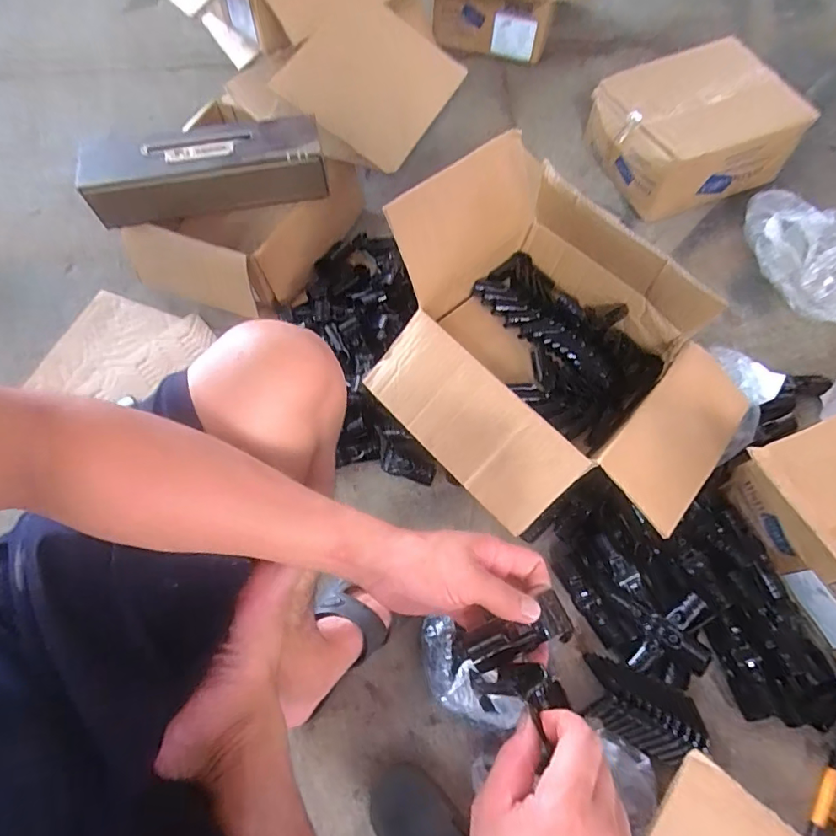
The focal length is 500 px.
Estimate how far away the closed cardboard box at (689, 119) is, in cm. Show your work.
Edges: (602, 168), (806, 99)
True size ≈ 44.0 cm
Size in the image = √((806 − 602)² + (168 − 99)²) = 215 px
Distance = focal length × true size ÷ size in the image = 500 × 44.0 ÷ 215 = 102.3 cm
